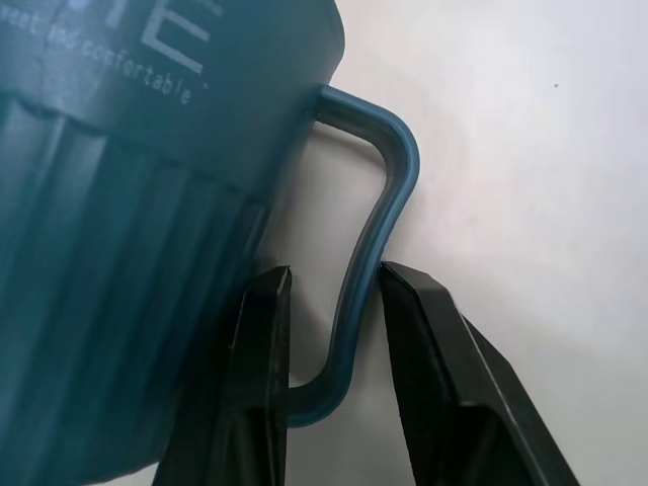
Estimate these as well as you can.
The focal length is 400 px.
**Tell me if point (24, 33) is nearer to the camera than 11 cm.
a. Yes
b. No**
a. Yes

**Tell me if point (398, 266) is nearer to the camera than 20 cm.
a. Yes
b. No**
a. Yes

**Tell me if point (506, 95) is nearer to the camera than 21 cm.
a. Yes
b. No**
a. Yes

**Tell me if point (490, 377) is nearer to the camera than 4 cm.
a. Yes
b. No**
b. No

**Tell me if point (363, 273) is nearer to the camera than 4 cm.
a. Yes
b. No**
b. No

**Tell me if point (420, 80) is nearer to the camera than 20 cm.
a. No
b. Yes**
b. Yes

